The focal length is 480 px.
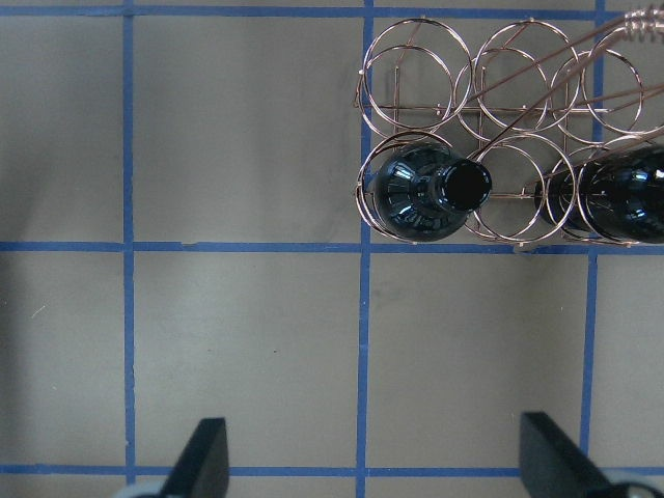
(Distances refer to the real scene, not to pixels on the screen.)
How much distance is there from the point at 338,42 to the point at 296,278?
0.803 ft

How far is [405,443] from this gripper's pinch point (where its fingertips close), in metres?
0.386

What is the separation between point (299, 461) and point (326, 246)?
231 millimetres

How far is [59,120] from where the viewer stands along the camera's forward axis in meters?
0.487

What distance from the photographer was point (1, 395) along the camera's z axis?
0.503 meters

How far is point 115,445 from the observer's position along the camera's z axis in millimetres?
508

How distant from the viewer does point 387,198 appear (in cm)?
33.0

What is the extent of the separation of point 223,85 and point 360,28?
150 millimetres

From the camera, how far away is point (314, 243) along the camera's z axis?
19.56 inches

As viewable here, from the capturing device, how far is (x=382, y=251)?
49.8 cm

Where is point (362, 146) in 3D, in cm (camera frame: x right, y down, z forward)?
(2.5, -10.2, 49.1)

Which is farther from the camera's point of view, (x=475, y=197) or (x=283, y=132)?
(x=283, y=132)

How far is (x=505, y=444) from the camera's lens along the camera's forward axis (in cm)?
51.1

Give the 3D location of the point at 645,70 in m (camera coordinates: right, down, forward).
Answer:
(0.317, -0.182, 0.491)

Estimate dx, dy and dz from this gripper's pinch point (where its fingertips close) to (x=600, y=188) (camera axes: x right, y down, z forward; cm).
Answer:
(18.7, -10.4, 20.2)

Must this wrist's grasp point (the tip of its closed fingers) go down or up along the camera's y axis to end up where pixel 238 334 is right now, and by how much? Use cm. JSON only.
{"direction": "down", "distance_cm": 3.3}

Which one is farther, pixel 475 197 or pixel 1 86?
pixel 1 86

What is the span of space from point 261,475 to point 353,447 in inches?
4.01

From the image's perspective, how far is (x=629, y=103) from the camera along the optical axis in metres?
0.490

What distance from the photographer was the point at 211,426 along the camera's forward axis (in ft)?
0.449

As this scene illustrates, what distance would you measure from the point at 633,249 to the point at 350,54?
35.7 cm

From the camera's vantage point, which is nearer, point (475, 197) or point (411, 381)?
point (475, 197)

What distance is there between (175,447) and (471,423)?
315 mm

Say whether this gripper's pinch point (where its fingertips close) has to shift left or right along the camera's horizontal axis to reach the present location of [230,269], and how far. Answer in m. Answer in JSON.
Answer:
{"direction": "left", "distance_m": 0.122}

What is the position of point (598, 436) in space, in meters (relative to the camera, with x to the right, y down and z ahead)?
(0.278, 0.204, 0.512)
